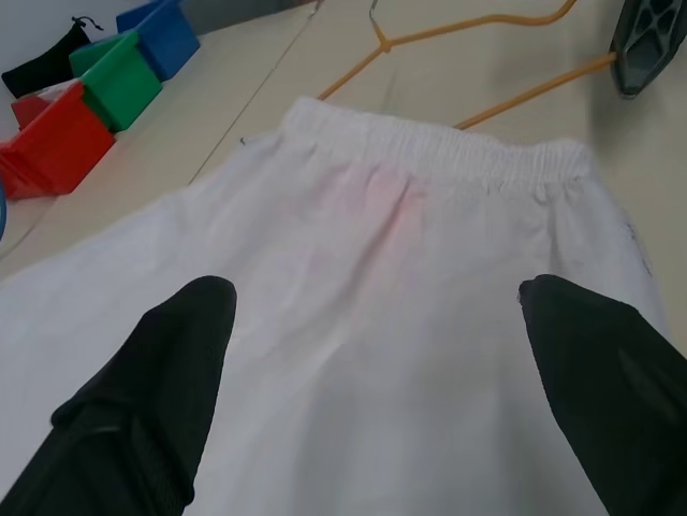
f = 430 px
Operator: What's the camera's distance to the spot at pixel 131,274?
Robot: Around 30.0 centimetres.
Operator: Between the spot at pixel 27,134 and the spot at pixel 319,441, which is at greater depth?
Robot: That's the spot at pixel 27,134.
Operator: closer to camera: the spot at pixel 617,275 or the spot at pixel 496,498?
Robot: The spot at pixel 496,498 is closer.
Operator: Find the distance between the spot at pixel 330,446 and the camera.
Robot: 17.6 centimetres.
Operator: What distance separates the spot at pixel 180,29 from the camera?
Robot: I'd say 63.7 centimetres.
